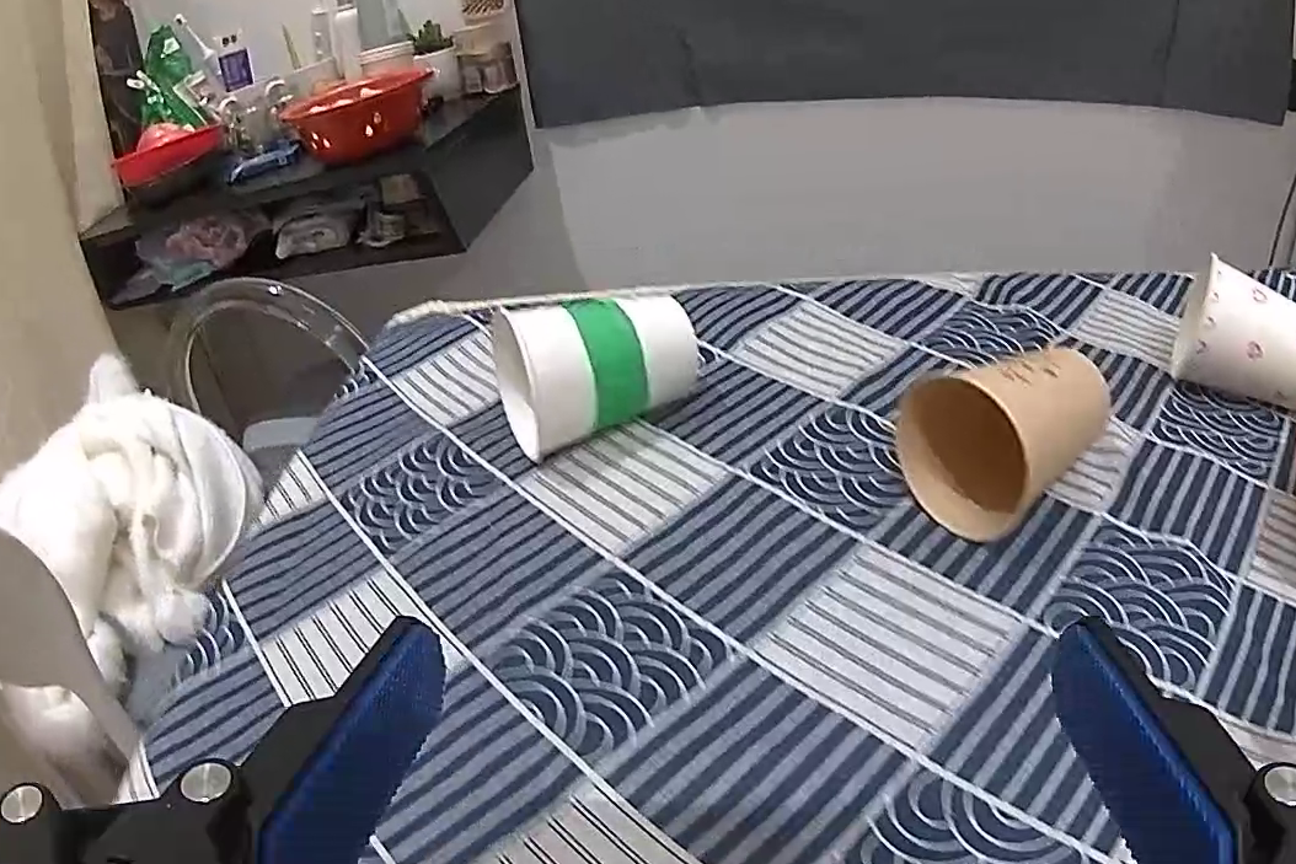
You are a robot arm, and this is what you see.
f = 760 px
To make the green-banded cup at column 593, row 374's bounding box enclose the heart-print cup at column 1258, row 347 as well, do you extend it on the right or left side? Format: JSON

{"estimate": "right"}

For a person standing opposite the camera and facing it, which side of the heart-print cup at column 1258, row 347 is the green-banded cup at column 593, row 374 on from their point of view, right or left? Format: JSON

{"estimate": "right"}

